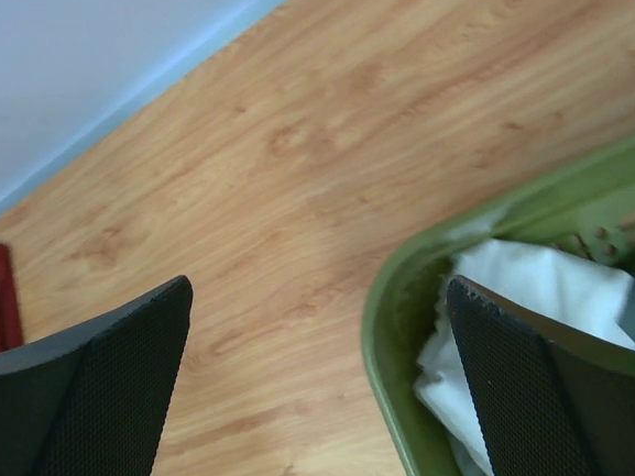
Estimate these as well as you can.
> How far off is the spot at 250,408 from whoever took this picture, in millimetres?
500 mm
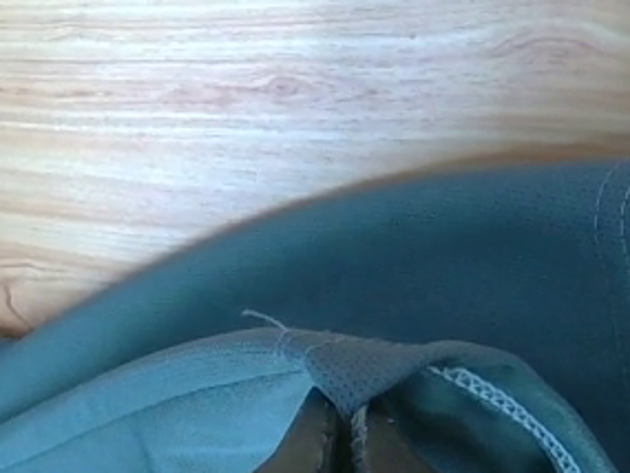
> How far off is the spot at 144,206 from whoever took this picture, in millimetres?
243 mm
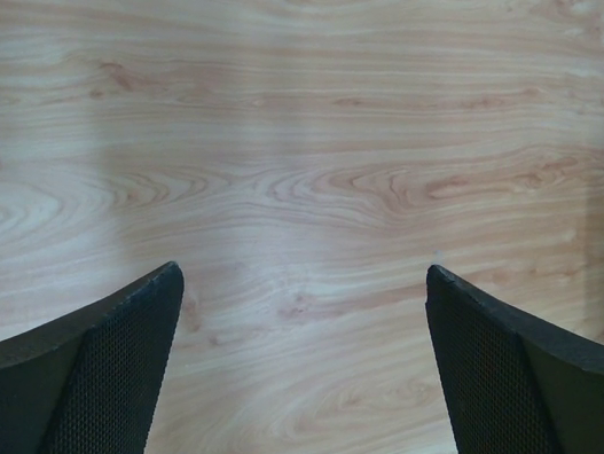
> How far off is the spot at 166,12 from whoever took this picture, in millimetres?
316 mm
